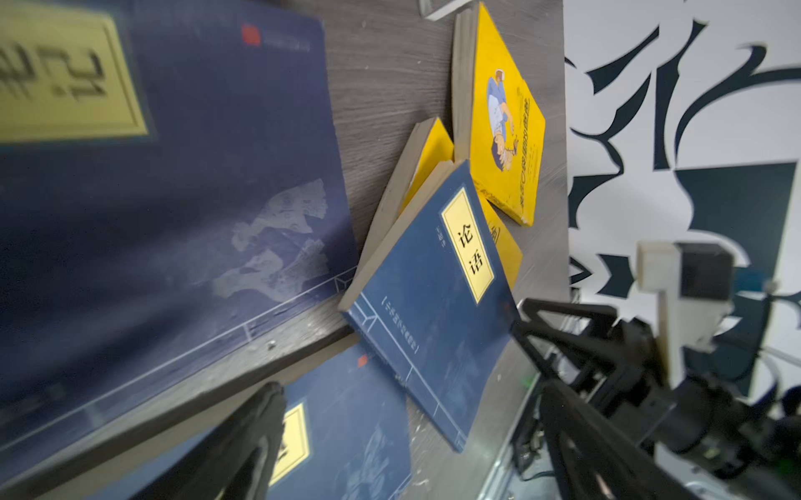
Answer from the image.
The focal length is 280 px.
- Scanning the image column by column from right to left, which do you reach first, the navy book at (176, 228) or the yellow cartoon book at (499, 120)?
= the yellow cartoon book
- Scrolling through this picture from its lower end, which of the yellow cartoon book at (499, 120) or the navy book at (176, 228) do you come across first?
= the navy book
- To make the navy book at (176, 228)'s bounding box enclose the yellow cartoon book at (499, 120) as well, do you extend it on the right or left side?
= right
- Towing the yellow cartoon book at (499, 120) and the navy book at (176, 228) away from the lens together, is the yellow cartoon book at (499, 120) the trailing one?
= no
- A rope from the camera is just long enough to reach the navy book at (176, 228). Would it reach the yellow cartoon book at (499, 120) too?
= no
